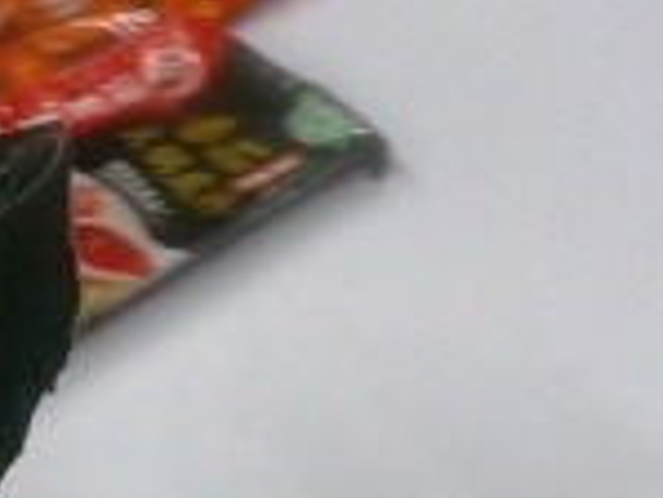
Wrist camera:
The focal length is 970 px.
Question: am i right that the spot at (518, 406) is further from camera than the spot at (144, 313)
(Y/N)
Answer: N

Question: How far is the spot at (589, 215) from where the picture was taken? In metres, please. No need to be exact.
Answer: 0.38

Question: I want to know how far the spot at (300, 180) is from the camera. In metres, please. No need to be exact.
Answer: 0.39

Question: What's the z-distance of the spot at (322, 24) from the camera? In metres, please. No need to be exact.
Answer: 0.50

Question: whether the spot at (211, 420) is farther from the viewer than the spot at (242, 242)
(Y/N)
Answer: N

